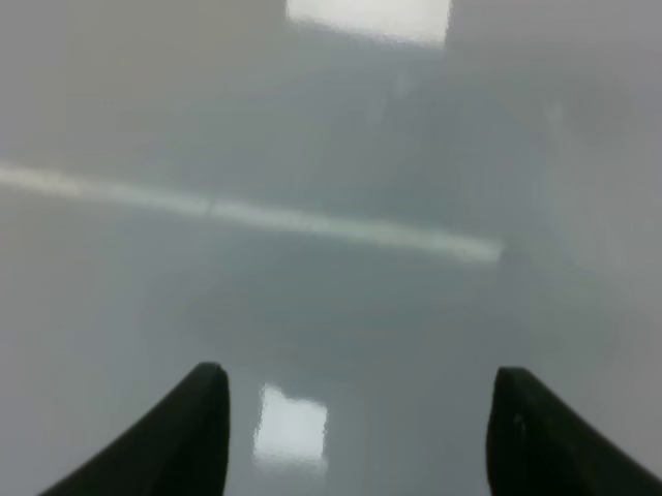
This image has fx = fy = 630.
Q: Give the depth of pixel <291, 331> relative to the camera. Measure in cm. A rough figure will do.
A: about 26 cm
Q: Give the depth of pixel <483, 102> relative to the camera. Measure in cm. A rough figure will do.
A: about 25 cm
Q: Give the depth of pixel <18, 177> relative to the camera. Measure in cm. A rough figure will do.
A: about 26 cm
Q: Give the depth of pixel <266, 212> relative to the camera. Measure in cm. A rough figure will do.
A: about 25 cm
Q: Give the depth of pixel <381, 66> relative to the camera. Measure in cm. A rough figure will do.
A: about 25 cm
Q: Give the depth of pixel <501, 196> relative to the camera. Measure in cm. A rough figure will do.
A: about 25 cm
